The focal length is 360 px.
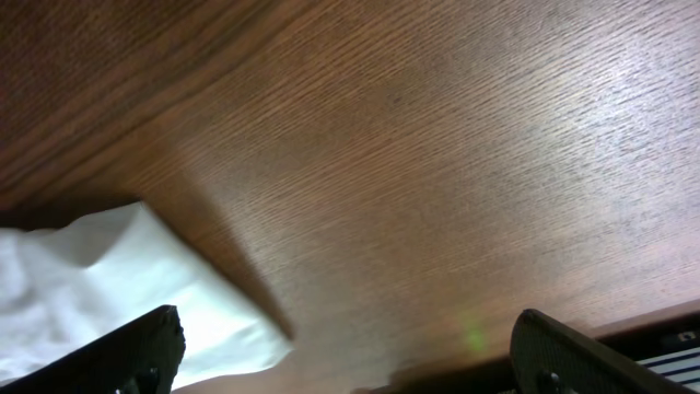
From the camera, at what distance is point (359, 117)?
0.18 metres

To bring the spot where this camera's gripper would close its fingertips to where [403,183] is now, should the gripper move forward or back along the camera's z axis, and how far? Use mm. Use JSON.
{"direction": "forward", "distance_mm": 108}

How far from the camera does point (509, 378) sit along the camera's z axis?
0.31m

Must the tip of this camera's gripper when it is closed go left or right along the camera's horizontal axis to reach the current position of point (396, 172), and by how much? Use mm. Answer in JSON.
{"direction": "right", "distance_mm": 28}

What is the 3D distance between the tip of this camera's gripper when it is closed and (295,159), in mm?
119

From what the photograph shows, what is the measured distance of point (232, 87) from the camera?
174 millimetres

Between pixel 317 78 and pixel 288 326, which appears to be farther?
pixel 288 326

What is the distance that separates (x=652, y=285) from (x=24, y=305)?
0.47 meters

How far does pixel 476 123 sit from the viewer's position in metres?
0.18

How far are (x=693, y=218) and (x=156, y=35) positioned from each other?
310 mm

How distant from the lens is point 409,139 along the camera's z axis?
0.19 m

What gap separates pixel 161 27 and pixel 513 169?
0.621 feet

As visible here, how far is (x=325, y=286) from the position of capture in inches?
10.09

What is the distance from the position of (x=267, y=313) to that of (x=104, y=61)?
199mm

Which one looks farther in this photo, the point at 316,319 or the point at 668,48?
the point at 316,319

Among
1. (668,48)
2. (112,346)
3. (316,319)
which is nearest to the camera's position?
(112,346)

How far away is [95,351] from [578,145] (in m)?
0.21

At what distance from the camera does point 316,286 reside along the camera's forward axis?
0.26m

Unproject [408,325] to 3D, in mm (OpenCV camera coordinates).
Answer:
(49, 103, 280)

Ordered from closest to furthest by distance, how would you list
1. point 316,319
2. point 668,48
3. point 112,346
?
point 112,346
point 668,48
point 316,319

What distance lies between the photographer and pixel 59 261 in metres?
0.25

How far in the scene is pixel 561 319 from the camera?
0.883 feet

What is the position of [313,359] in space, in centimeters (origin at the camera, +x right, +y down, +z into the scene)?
(-3.0, 14.5, 31.4)

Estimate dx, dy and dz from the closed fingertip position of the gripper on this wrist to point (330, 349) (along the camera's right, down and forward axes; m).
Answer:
(-0.014, 0.097, 0.209)

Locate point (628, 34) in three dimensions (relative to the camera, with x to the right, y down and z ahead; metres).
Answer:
(0.123, -0.070, 0.153)

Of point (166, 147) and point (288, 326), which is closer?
point (166, 147)

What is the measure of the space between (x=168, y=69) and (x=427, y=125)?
13.0 centimetres
